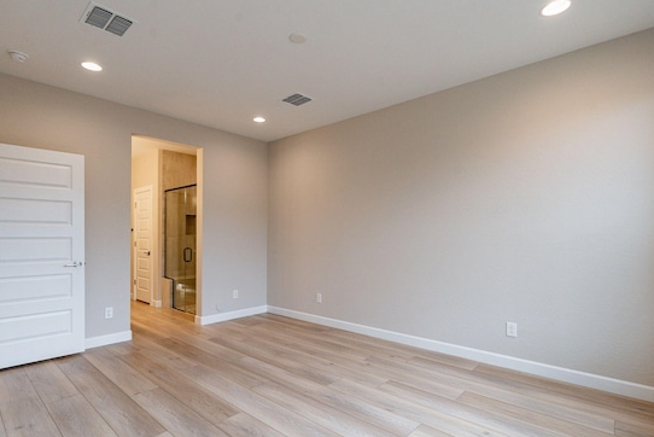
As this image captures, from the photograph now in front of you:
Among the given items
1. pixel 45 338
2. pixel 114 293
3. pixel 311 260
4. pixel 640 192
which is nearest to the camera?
pixel 640 192

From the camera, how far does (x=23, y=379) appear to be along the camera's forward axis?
265cm

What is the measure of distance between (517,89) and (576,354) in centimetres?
237

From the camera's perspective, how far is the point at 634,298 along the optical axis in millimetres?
2585

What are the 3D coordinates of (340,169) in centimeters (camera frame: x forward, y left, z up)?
(455, -18, 66)

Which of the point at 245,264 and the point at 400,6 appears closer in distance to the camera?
the point at 400,6

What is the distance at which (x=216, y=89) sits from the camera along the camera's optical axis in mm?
3536

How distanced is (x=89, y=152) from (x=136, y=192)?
2.94m

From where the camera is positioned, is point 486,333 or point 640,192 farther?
point 486,333

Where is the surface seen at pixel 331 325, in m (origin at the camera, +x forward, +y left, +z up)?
(4.53, -0.05, -1.49)

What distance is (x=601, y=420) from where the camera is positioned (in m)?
2.22

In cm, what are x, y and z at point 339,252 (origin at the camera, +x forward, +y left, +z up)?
(451, -16, -48)

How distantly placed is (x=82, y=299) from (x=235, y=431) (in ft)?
8.13

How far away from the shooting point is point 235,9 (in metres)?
2.30

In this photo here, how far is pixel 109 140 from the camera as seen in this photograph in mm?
3777

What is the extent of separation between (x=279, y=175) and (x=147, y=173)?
2717 millimetres

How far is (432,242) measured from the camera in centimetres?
364

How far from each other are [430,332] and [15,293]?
4129 mm

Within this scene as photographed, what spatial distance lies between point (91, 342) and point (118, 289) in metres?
0.62

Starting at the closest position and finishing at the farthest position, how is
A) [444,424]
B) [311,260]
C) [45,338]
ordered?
[444,424], [45,338], [311,260]

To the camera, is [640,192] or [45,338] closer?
[640,192]

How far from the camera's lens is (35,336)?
3.02 m

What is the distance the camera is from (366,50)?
2840mm
